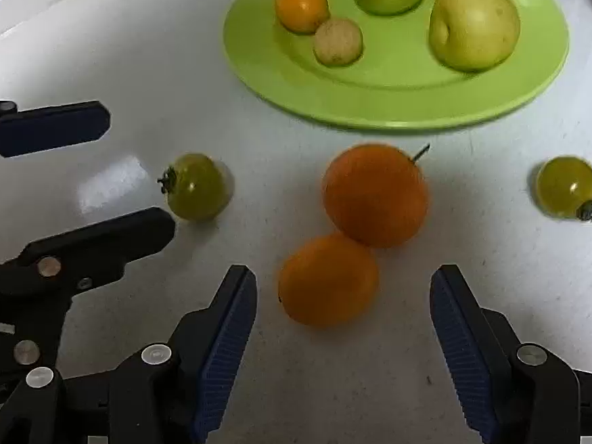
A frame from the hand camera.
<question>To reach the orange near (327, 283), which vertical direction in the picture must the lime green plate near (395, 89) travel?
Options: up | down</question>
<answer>down</answer>
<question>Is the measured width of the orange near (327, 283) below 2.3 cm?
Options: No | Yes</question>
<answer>No</answer>
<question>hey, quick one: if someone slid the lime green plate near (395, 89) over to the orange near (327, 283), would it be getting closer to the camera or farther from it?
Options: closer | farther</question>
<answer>closer</answer>
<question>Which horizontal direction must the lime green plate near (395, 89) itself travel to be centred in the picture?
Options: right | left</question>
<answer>left</answer>
